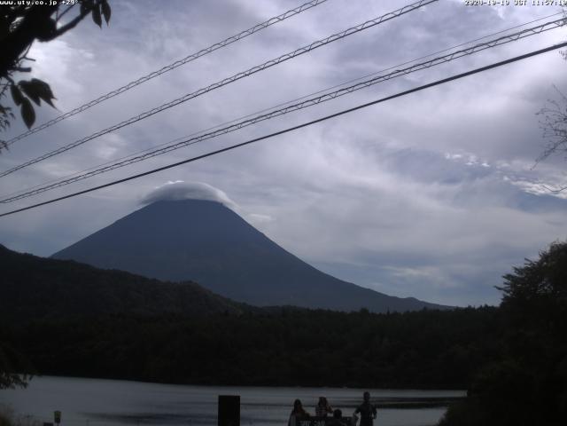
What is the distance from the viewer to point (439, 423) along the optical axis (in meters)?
32.9

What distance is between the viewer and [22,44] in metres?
3.55

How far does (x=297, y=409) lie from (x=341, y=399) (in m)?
53.2

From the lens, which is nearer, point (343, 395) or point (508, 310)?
point (508, 310)

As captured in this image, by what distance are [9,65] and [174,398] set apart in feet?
225

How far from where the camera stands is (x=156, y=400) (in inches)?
2635

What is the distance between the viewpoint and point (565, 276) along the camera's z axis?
2209cm

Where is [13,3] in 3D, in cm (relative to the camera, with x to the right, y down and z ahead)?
(-138, -107, 389)

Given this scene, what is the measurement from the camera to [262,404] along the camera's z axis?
62.9 metres

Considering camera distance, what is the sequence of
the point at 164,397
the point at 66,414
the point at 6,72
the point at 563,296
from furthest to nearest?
the point at 164,397, the point at 66,414, the point at 563,296, the point at 6,72

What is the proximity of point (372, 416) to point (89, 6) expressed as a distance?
14.2m

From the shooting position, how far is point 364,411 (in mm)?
16500

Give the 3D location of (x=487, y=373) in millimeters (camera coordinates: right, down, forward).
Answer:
(6465, 5063, 24000)

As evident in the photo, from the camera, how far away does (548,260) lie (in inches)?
942

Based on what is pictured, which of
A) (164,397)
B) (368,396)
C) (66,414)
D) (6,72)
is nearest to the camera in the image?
(6,72)

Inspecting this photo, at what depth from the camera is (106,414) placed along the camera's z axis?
4884cm

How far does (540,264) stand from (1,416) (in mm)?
17191

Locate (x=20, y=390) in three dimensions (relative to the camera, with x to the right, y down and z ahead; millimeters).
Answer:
(-25924, 17530, 74812)

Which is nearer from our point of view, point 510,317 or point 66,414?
point 510,317

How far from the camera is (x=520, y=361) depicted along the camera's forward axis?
22922 mm

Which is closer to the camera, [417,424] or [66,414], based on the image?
[417,424]

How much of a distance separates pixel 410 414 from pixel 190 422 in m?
15.3

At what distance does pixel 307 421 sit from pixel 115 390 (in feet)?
223
